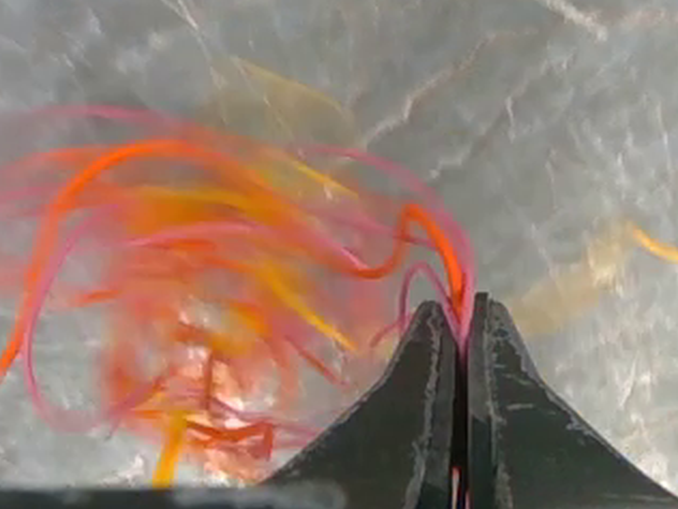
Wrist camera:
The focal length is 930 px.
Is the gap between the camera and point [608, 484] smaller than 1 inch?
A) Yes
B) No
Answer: B) No
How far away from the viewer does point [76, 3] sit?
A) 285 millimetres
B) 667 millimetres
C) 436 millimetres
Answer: A) 285 millimetres
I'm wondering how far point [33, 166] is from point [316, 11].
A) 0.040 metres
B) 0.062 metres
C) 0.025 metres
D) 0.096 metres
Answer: D) 0.096 metres
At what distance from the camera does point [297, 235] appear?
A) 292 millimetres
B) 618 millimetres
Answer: A) 292 millimetres
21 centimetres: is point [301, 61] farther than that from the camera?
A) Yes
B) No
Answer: A) Yes
